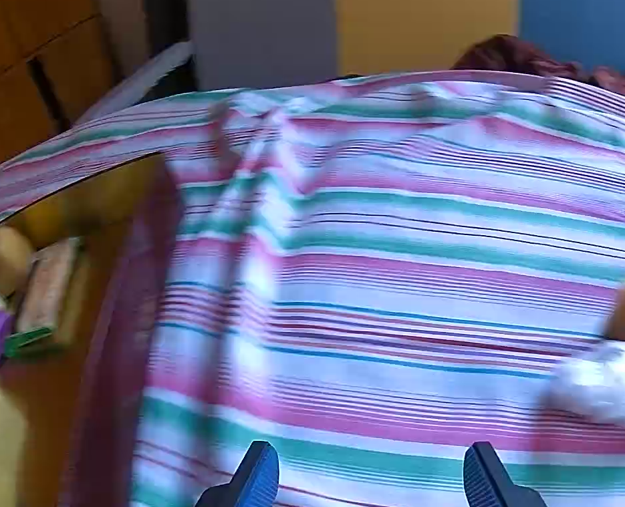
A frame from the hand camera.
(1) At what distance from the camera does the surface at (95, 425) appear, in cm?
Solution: 15.2 cm
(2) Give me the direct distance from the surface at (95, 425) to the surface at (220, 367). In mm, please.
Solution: 72 mm
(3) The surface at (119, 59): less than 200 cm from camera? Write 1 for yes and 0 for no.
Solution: 1
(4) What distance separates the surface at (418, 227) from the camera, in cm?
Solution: 25.9 cm
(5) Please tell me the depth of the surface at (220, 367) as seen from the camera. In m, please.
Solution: 0.201 m
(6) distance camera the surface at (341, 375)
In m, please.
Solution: 0.192 m
